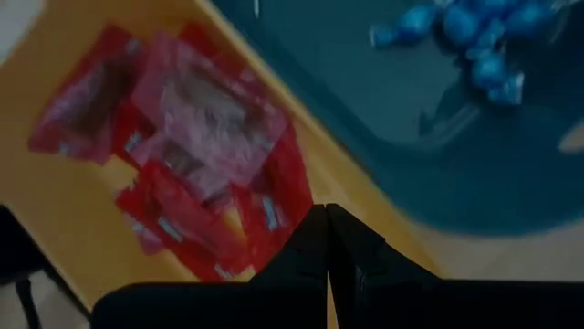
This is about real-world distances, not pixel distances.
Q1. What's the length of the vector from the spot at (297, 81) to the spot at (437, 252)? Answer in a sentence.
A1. The spot at (437, 252) lies at a distance from the spot at (297, 81) of about 0.162 meters.

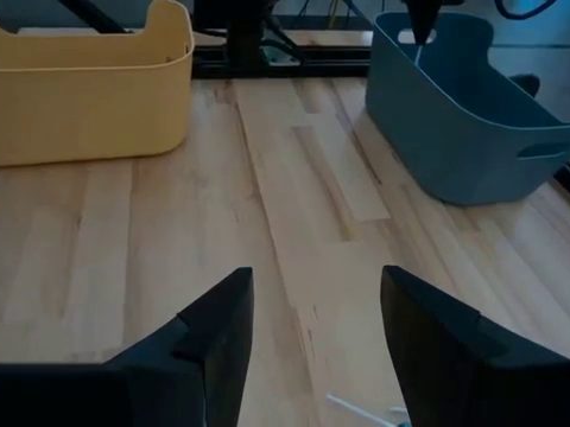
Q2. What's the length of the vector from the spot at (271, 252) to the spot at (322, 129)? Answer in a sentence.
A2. The spot at (322, 129) lies at a distance from the spot at (271, 252) of about 0.223 meters.

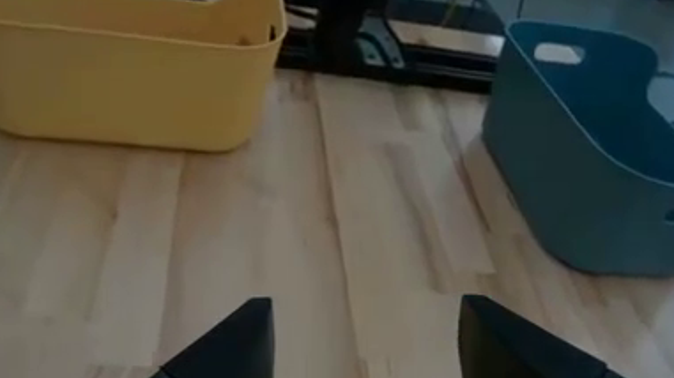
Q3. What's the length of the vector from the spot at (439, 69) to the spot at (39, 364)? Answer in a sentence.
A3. The spot at (39, 364) lies at a distance from the spot at (439, 69) of about 0.571 meters.

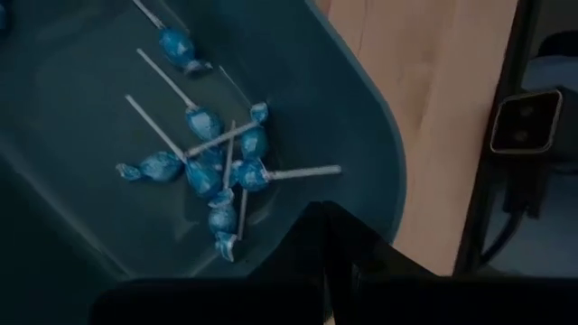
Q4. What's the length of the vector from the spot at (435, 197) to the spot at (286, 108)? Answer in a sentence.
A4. The spot at (286, 108) lies at a distance from the spot at (435, 197) of about 0.147 meters.

